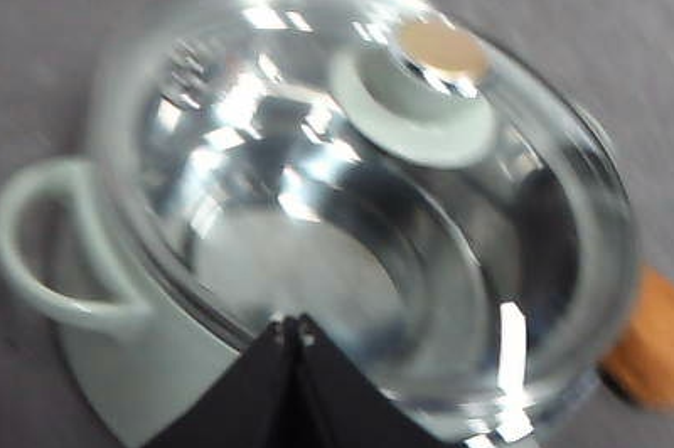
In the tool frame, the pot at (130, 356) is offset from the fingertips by 60mm to the left, 86mm down and 128mm forward.
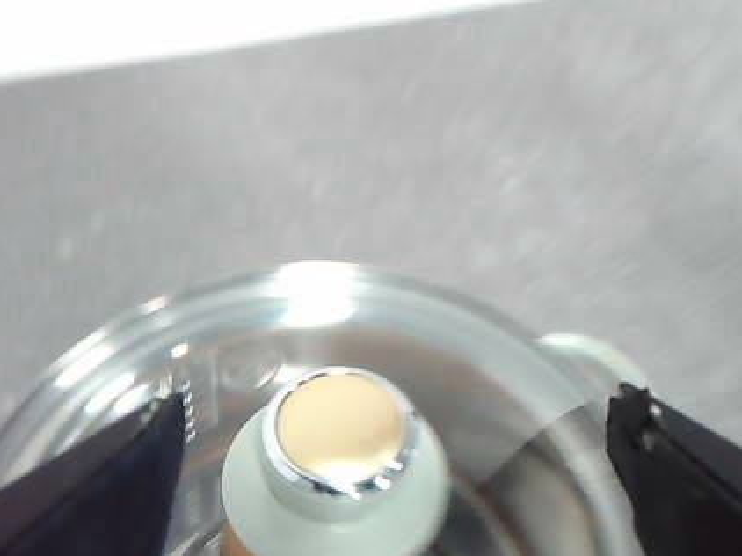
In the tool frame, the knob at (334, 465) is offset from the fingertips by 18mm to the left, 64mm down and 76mm forward.
